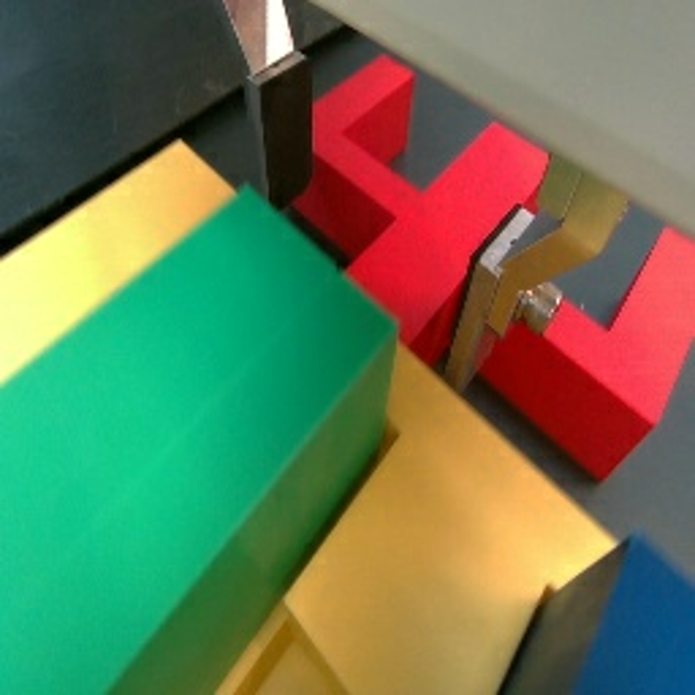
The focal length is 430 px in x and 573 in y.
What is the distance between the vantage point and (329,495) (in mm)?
76

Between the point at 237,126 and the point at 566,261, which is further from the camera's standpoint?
the point at 237,126

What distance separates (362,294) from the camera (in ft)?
0.223

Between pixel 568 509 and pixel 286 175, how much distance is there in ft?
0.384

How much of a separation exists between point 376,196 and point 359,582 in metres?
0.113

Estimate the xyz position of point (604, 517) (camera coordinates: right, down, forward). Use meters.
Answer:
(0.085, 0.040, 0.135)

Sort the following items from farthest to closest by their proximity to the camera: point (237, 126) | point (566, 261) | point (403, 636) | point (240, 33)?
point (237, 126) → point (240, 33) → point (566, 261) → point (403, 636)

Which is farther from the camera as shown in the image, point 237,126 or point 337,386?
point 237,126

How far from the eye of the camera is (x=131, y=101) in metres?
0.201

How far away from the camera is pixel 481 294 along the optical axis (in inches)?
4.22

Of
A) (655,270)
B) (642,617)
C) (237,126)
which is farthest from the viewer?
(237,126)

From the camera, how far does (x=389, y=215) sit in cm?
15.6

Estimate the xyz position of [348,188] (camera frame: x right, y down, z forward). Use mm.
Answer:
(4, -47, 166)

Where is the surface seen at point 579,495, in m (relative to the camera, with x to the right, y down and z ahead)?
(0.079, 0.036, 0.138)

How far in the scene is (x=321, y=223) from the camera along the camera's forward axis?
0.621ft

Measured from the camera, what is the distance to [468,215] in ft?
0.509

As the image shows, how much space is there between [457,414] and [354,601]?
3.6cm

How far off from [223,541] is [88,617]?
0.015m

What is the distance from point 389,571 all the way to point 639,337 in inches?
4.17

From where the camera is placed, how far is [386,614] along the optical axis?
0.072 m

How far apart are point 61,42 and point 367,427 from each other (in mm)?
201

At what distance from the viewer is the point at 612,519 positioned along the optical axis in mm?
135
